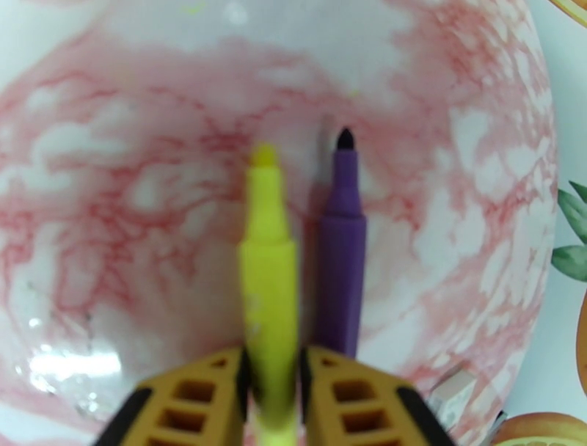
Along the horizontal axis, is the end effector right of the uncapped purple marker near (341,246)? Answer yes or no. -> no
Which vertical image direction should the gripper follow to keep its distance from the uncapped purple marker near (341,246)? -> down
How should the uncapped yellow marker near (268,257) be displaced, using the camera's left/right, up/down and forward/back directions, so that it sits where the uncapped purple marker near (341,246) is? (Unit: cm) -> 2.1 centimetres right; 0.1 centimetres up; 1.0 centimetres forward
